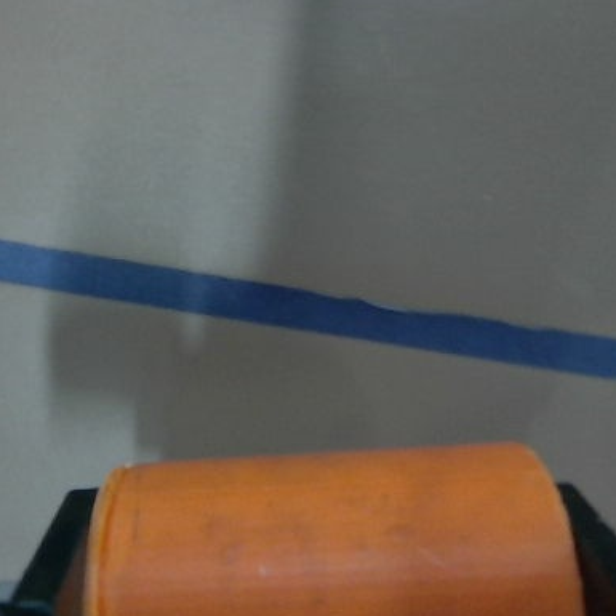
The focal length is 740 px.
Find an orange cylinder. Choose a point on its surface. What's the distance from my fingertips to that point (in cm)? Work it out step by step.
Where the fingertips would meet: pixel (314, 507), depth ≈ 16.0 cm
Orange cylinder: pixel (332, 536), depth ≈ 11.3 cm
Ahead = object depth − fingertip depth = 11.3 − 16.0 = -4.7 cm
Right of the fingertips ≈ -0.1 cm
Down from the fingertips ≈ -1.2 cm
Distance = √(ahead² + right² + down²) = √((-4.7)² + (-0.1)² + (-1.2)²) = 4.9 cm
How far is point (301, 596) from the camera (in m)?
0.11
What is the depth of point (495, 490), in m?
0.12
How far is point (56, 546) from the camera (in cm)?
11.4
